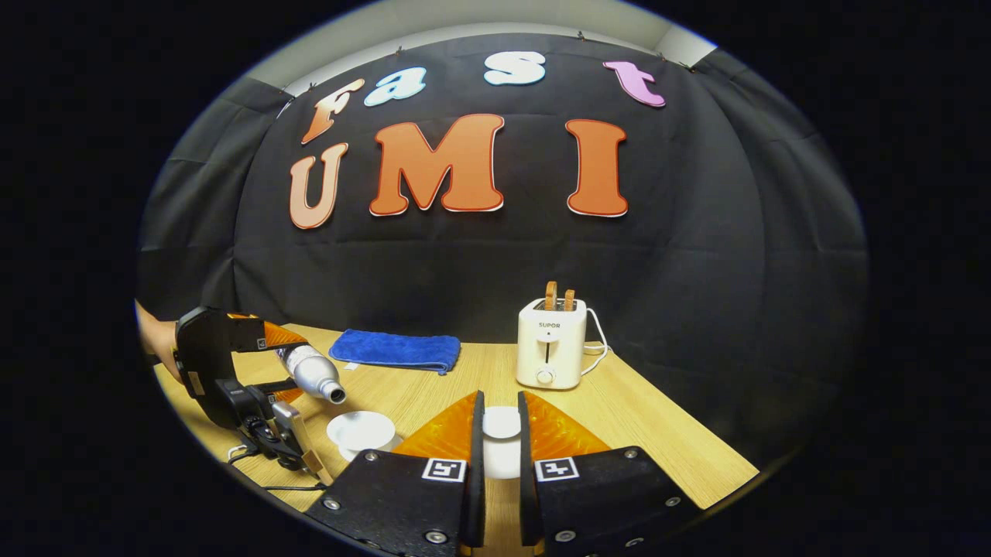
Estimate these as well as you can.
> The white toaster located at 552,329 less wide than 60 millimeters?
no
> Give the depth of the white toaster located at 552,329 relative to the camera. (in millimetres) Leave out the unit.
403
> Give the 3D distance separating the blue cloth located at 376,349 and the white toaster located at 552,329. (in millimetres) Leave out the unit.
457
